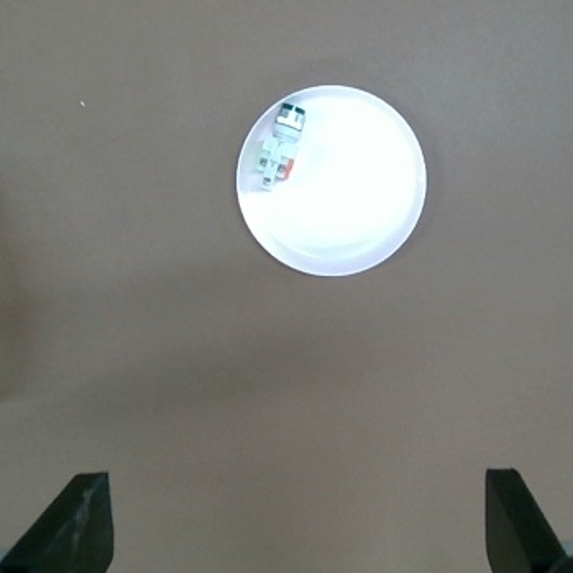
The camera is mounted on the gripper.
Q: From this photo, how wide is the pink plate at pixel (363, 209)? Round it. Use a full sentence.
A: The real width of the pink plate at pixel (363, 209) is roughly 18cm.
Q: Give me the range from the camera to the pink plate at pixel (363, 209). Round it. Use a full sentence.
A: The camera sees the pink plate at pixel (363, 209) at a depth of 63cm.
